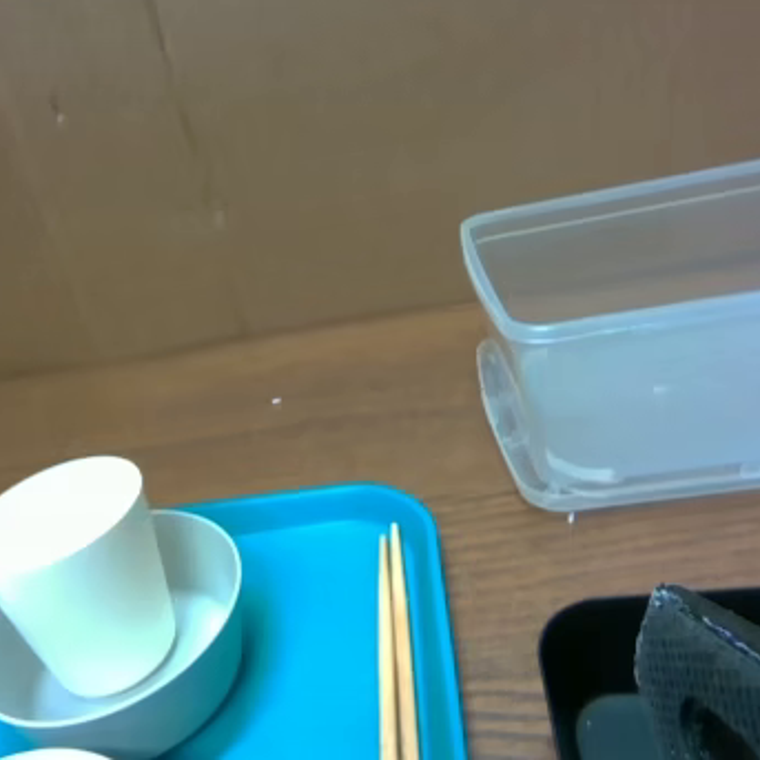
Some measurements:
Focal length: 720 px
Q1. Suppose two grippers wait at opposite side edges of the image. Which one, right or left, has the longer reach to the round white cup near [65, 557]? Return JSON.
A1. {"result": "right"}

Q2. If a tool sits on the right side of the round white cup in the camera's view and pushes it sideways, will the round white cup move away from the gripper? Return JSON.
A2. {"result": "yes"}

